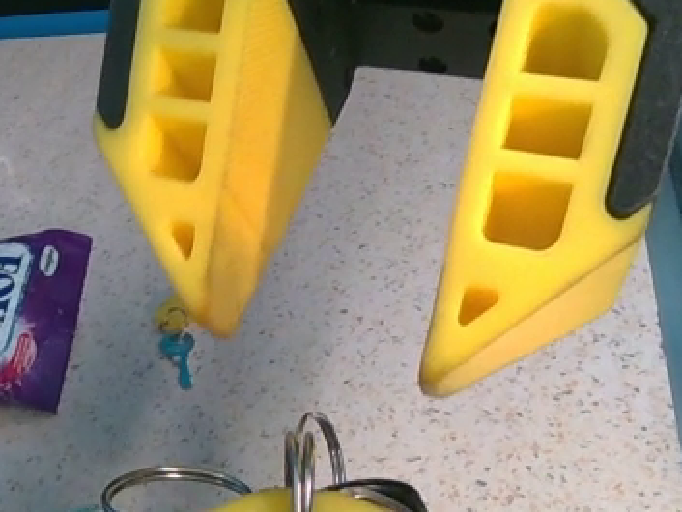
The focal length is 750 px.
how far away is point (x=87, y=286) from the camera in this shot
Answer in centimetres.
43.2 centimetres
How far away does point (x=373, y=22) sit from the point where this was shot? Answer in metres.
0.161 metres
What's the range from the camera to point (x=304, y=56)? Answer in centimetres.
14.3 centimetres
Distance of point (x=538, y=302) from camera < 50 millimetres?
nope
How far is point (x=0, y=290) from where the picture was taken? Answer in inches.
15.7 inches
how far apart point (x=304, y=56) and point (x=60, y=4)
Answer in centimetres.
72.0 centimetres
